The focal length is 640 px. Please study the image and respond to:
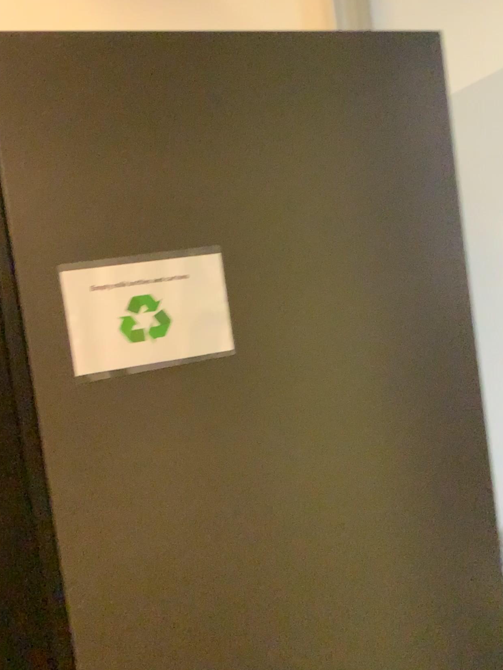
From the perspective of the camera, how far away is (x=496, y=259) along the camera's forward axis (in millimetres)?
1735

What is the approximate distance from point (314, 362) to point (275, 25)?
0.97m

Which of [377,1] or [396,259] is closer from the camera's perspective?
[396,259]

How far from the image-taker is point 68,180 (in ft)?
2.67

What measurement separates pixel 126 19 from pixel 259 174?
75cm

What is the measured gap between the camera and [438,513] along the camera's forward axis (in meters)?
1.01

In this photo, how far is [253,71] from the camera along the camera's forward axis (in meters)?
0.88

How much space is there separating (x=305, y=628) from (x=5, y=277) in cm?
64

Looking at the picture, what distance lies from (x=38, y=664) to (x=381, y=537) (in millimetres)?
497

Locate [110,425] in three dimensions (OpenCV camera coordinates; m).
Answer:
(-0.18, 0.12, 0.84)

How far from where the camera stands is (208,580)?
35.1 inches

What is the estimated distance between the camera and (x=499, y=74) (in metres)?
1.73

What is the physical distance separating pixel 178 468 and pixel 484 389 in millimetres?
1126

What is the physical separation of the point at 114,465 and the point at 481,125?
1.39 metres

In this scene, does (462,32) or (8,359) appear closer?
(8,359)

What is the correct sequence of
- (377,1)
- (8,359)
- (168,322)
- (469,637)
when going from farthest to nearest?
1. (377,1)
2. (469,637)
3. (168,322)
4. (8,359)

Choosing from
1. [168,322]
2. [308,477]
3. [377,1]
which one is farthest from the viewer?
[377,1]

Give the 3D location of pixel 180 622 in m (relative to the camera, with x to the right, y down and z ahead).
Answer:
(-0.09, 0.39, 0.88)

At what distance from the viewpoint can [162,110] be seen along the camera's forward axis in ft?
2.78

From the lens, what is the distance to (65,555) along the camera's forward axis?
832 mm

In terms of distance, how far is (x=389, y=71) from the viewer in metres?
0.95

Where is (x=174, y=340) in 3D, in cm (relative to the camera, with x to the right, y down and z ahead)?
(-10, 1, 86)

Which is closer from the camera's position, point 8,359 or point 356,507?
point 8,359
